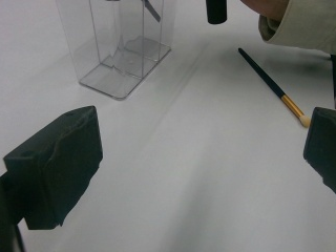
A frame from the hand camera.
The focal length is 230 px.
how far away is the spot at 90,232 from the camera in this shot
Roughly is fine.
That's 16 cm.

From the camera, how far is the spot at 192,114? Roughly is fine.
Depth: 25 cm.

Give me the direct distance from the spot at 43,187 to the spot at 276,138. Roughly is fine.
The distance is about 22 cm.

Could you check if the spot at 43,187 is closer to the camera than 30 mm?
No

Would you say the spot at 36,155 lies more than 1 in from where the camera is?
Yes

